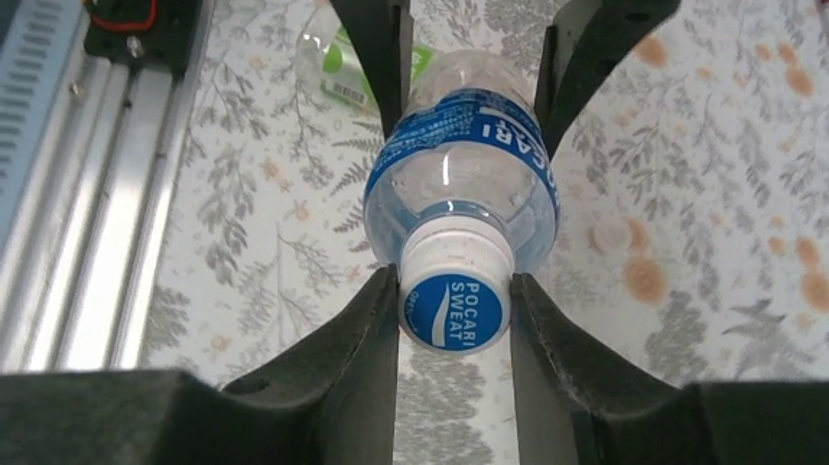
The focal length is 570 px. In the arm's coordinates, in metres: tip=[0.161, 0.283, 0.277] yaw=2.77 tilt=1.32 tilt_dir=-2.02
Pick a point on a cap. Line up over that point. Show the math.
Cap: at (455, 302)
Spot straight below the gripper: (458, 284)
Offset right in the image ≈ -0.003 m
Offset up in the image ≈ -0.006 m
Image right, in the arm's axes = (cos(yaw), sin(yaw)) = (cos(2.77), sin(2.77)) = (-0.932, 0.363)
Image up, in the arm's axes = (-sin(yaw), cos(yaw)) = (-0.363, -0.932)
Move = offset right * image right + offset up * image up = -0.003 * (-0.932, 0.363) + (-0.006) * (-0.363, -0.932) = (0.005, 0.005) m
Target = tip + move = (0.161, 0.283) + (0.005, 0.005) = (0.166, 0.288) m
Length of the move = sqrt(0.005^2 + 0.005^2) = 0.007 m
Lined up already (within 0.02 m)? 0.007 < 0.02, so yes
